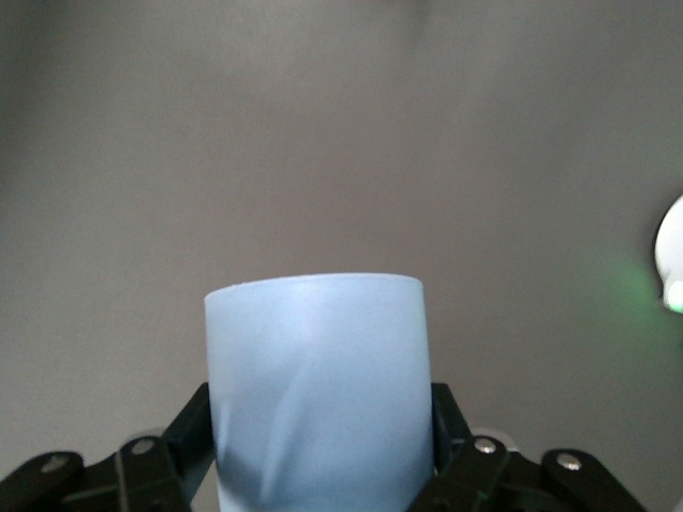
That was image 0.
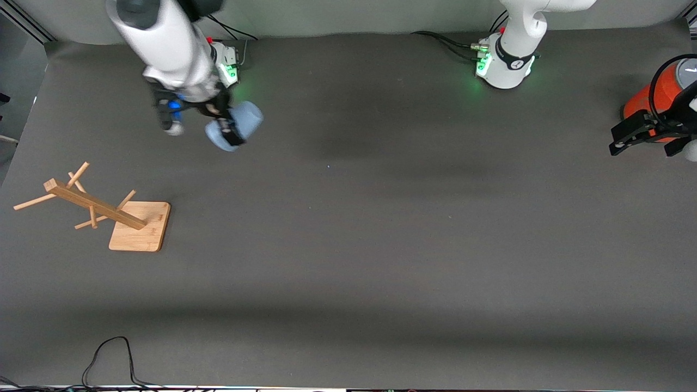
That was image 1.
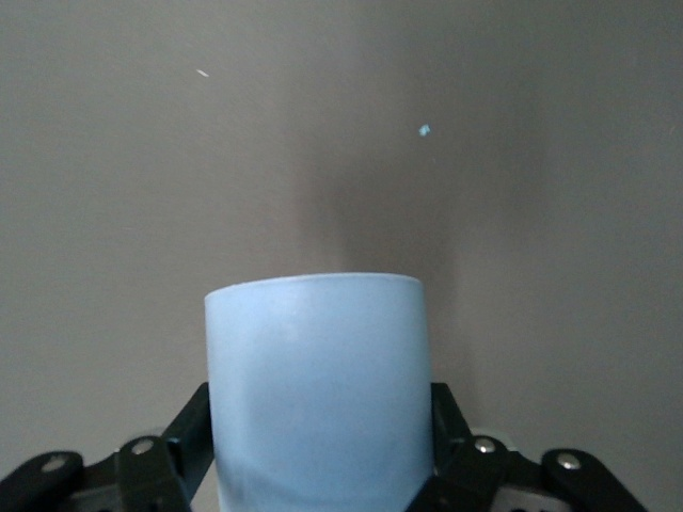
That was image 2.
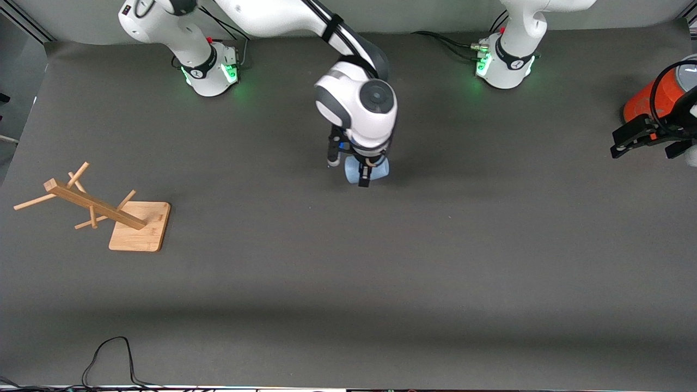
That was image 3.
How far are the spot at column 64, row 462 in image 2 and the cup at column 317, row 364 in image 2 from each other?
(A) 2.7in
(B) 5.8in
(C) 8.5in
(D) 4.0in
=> A
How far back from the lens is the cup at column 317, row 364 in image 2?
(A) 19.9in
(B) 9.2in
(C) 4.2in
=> C
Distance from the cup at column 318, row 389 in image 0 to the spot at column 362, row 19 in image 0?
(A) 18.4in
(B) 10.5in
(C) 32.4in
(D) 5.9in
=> A
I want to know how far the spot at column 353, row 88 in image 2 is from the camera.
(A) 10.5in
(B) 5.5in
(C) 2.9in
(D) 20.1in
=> A
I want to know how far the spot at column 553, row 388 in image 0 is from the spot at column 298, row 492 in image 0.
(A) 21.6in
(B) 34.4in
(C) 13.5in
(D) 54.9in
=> A
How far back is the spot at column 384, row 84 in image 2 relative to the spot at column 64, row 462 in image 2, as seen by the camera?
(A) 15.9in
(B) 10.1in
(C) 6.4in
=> C
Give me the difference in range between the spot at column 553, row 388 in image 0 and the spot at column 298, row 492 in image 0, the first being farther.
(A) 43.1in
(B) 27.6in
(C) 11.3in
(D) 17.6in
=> D
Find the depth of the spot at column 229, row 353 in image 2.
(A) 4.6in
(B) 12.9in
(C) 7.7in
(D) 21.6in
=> A
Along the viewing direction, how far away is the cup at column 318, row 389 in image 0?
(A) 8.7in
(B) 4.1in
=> B
